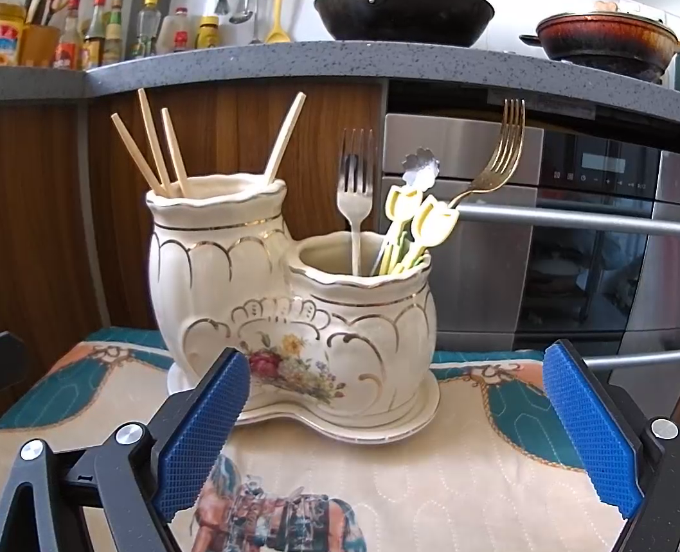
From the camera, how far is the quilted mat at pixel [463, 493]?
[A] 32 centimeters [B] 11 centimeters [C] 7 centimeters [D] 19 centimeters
[D] 19 centimeters
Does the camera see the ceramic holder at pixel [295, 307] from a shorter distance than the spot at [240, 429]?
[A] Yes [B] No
[A] Yes
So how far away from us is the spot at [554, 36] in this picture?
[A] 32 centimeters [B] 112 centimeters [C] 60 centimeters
[C] 60 centimeters
